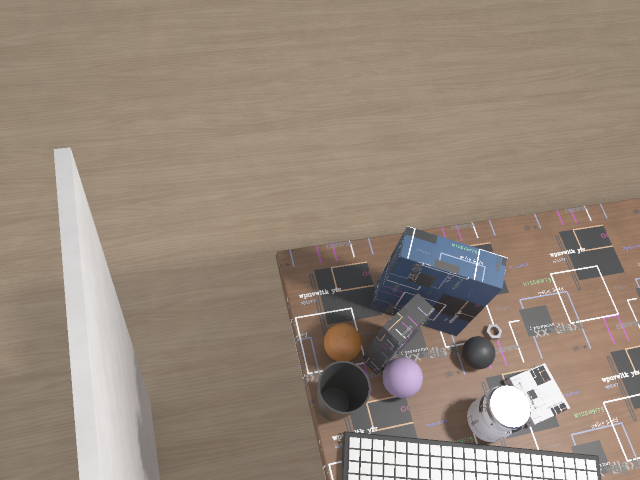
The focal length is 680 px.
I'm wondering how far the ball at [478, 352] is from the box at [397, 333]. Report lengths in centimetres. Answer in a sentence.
The box at [397, 333] and the ball at [478, 352] sit about 20.5 cm from each other.
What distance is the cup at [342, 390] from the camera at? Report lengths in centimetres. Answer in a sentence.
In camera coordinates, the cup at [342, 390] has a depth of 113.7 cm.
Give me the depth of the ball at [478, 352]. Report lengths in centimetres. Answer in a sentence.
Measured from the camera, the ball at [478, 352] is 115.0 cm away.
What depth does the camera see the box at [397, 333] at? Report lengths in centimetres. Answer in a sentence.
The box at [397, 333] appears at a camera distance of 102.1 cm.
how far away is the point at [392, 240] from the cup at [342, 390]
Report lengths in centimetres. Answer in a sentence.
The straight-line distance between the cup at [342, 390] and the point at [392, 240] is 30.9 cm.
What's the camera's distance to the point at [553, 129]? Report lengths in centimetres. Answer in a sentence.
The camera sees the point at [553, 129] at a depth of 271.0 cm.
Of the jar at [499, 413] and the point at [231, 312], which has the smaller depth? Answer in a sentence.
Looking at the jar at [499, 413] and the point at [231, 312], what sits nearer the lens is the jar at [499, 413].
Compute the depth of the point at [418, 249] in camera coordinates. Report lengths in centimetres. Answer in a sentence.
From the lens, the point at [418, 249] is about 103.4 cm away.
